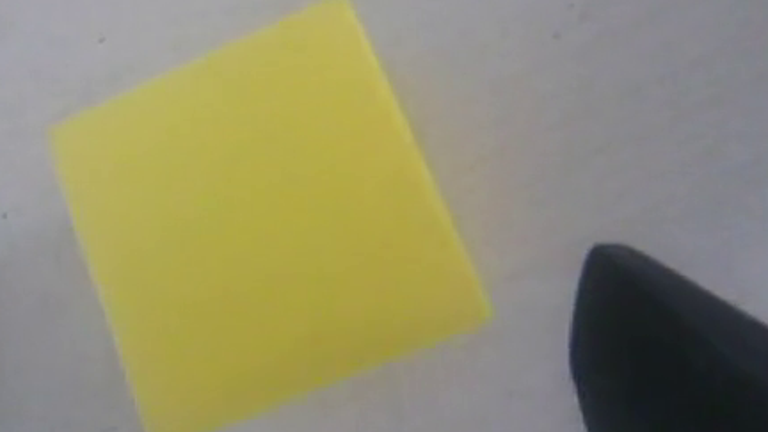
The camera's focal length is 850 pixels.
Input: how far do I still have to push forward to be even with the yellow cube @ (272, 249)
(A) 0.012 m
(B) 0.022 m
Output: B
